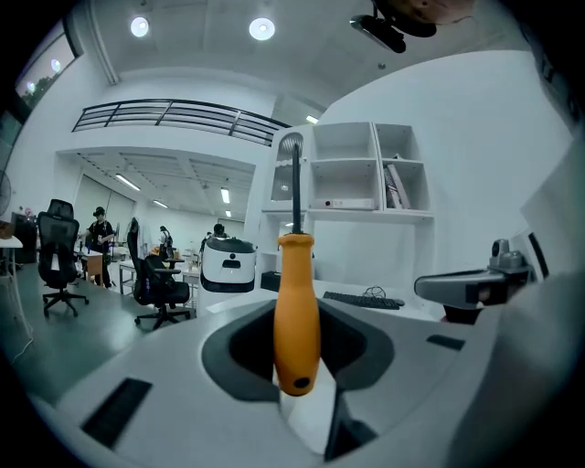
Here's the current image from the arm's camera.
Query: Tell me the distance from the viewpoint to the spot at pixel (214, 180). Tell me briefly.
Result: Its depth is about 3.092 metres.
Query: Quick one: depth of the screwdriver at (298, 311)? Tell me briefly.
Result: Somewhere near 0.077 metres.
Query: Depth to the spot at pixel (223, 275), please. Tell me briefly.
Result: 1.142 metres from the camera.
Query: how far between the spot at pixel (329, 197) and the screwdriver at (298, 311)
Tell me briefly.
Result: Best guess: 0.975 metres.
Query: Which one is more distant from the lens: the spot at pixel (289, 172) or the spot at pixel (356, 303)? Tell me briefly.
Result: The spot at pixel (289, 172) is further away.
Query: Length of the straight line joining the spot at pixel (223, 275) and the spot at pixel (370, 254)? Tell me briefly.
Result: 1.342 metres
